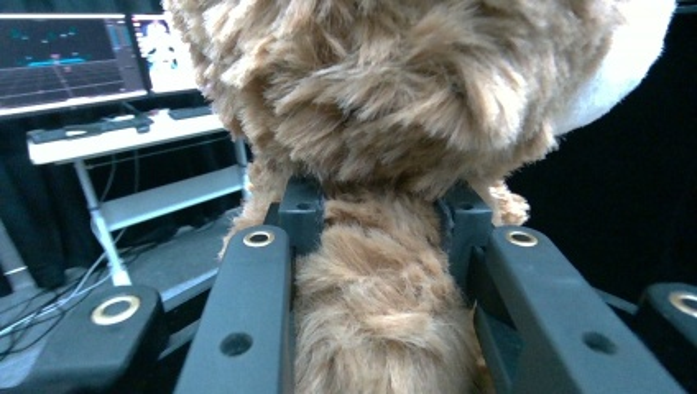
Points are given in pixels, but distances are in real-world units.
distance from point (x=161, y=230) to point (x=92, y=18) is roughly 1.1m
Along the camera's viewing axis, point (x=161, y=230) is 2.0m out.
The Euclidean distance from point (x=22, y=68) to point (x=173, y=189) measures 0.8m.
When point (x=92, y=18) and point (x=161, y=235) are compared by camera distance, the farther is point (x=161, y=235).
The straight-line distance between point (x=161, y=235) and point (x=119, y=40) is 1.0m.
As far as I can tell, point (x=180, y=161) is 1.9m from the camera.
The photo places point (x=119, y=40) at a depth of 1.6m.
